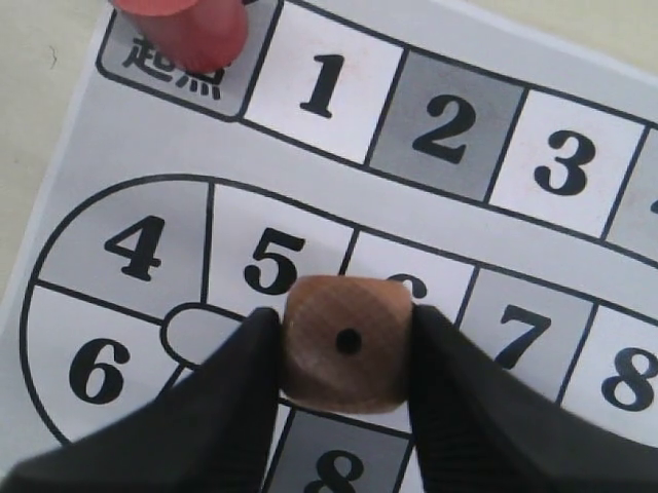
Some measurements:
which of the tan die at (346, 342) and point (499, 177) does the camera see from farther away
Point (499, 177) is further away.

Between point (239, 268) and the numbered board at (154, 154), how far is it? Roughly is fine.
Best guess: 5 cm.

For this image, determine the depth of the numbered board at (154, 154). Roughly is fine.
The camera is 18 cm from the numbered board at (154, 154).

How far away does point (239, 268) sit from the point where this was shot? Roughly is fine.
Its depth is about 18 cm.

